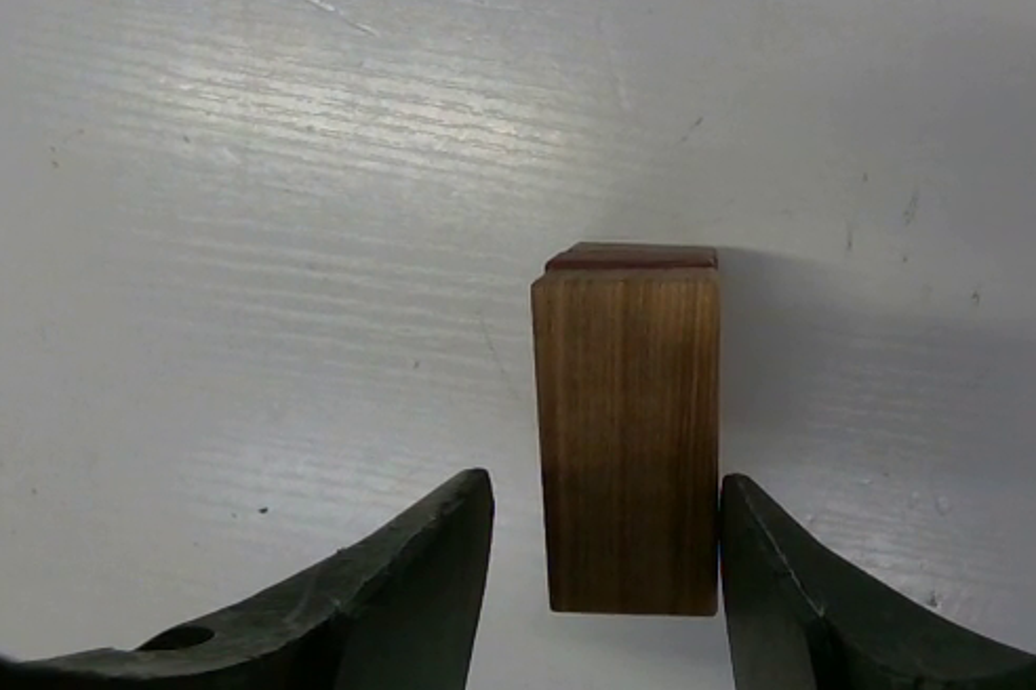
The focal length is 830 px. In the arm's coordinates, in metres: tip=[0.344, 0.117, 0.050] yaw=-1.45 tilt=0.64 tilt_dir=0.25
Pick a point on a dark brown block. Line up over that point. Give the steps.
Dark brown block: at (626, 440)
Spot straight below the gripper: (601, 493)
Offset right in the image ≈ 0.006 m
Offset up in the image ≈ 0.012 m
Image right, in the arm's axes = (cos(yaw), sin(yaw)) = (cos(-1.45), sin(-1.45)) = (0.121, -0.993)
Image up, in the arm's axes = (-sin(yaw), cos(yaw)) = (0.993, 0.121)
Move = offset right × image right + offset up × image up = 0.006 × (0.121, -0.993) + 0.012 × (0.993, 0.121) = (0.013, -0.005) m
Goal = tip + move = (0.344, 0.117) + (0.013, -0.005) = (0.357, 0.112) m
Length of the move = √(0.013² + (-0.005)²) = 0.014 m
Lined up before moving (within 0.02 m)? 0.014 < 0.02, so yes
